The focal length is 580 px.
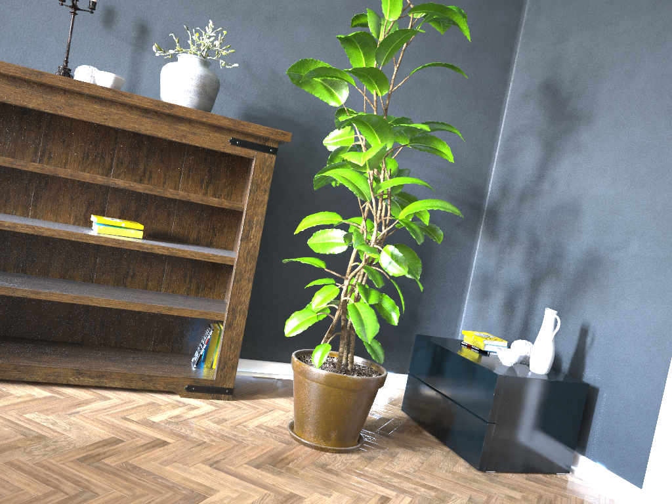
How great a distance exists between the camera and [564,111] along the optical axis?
112 inches

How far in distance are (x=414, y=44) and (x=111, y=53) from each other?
1506mm

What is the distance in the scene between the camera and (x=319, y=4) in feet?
9.40

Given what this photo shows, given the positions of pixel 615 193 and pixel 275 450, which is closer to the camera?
pixel 275 450

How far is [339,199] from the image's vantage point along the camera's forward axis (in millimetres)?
3024

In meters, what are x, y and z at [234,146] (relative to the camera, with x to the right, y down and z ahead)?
(-0.42, -0.47, 2.38)

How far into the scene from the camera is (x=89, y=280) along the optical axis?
2607 mm

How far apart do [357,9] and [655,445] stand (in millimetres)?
2353

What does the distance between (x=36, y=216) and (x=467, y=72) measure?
2.29 m

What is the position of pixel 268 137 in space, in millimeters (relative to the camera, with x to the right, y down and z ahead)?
(-280, -511, 2399)

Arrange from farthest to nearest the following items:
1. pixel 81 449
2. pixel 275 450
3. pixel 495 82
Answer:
pixel 495 82
pixel 275 450
pixel 81 449

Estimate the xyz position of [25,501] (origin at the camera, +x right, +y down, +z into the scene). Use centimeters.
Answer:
(-78, 60, 146)

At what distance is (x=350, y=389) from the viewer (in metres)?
2.09

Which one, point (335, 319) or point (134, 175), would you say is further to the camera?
point (134, 175)

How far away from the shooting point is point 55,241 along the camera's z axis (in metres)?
2.54

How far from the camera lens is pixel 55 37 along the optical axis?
248 centimetres

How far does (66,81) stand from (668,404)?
245cm

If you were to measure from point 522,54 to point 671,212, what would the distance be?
1.43 m

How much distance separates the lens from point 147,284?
2.70 meters

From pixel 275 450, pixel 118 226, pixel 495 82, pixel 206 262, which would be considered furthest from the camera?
pixel 495 82

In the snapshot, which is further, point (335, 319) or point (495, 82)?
point (495, 82)

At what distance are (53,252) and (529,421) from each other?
2.12 m

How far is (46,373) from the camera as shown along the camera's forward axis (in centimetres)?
224
